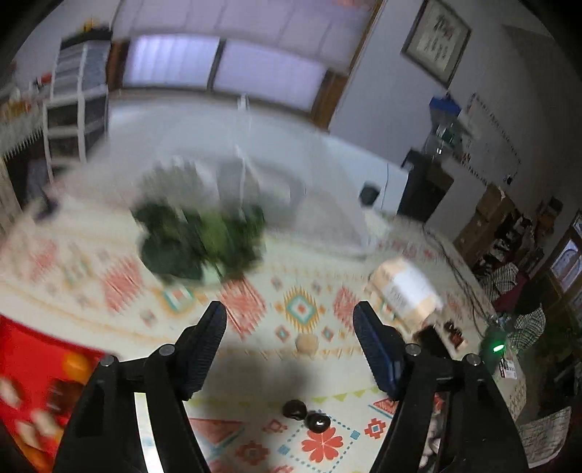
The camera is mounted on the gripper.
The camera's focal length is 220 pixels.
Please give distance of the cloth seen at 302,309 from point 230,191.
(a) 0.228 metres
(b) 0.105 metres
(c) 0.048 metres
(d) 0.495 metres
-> a
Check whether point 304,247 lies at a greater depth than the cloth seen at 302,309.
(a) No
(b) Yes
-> b
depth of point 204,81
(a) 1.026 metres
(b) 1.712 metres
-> a
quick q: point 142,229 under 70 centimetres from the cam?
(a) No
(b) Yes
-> b
